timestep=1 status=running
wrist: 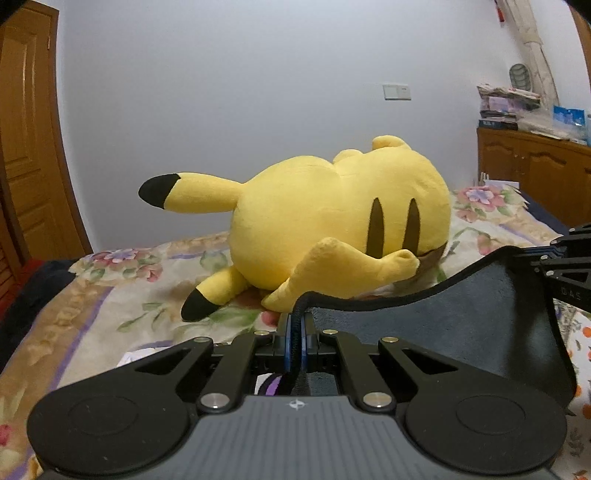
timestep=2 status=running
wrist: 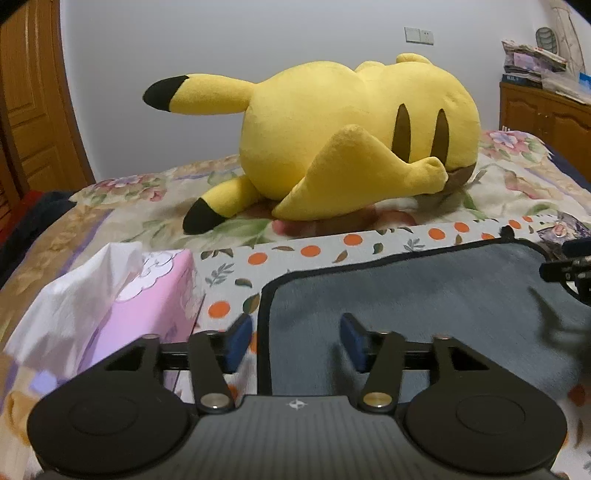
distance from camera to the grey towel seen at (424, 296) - 20.9 centimetres
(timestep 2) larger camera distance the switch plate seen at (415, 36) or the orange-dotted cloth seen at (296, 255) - The switch plate
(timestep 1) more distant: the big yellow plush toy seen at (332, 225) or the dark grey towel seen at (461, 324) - The big yellow plush toy
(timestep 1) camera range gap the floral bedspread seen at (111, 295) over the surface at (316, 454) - 45.6 centimetres
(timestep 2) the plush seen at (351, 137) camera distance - 25.3 centimetres
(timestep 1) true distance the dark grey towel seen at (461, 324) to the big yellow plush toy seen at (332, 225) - 23.5 centimetres
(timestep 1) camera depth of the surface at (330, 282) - 34.6 centimetres
